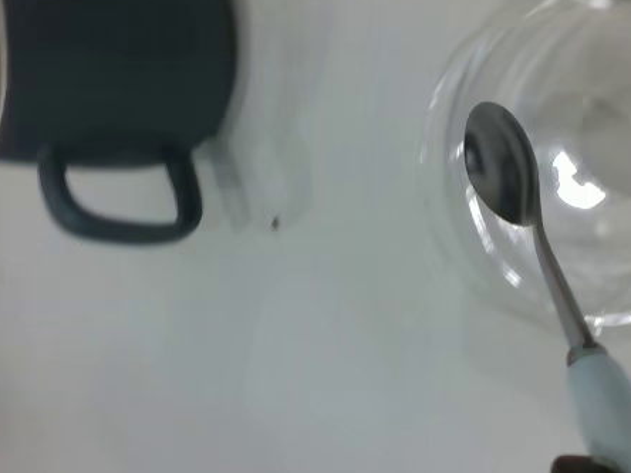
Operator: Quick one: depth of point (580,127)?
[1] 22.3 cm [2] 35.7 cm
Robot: [1] 22.3 cm
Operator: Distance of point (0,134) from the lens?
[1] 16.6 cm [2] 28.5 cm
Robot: [2] 28.5 cm
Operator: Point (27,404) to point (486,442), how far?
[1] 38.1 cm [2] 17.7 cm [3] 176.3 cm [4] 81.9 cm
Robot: [1] 38.1 cm
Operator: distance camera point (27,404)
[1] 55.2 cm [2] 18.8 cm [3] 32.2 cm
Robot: [1] 55.2 cm
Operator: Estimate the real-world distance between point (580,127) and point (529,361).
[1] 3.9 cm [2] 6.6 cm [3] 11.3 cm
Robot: [2] 6.6 cm
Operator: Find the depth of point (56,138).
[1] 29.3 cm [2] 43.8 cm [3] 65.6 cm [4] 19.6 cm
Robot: [1] 29.3 cm
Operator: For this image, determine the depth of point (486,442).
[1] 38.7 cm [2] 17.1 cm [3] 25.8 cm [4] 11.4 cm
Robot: [3] 25.8 cm
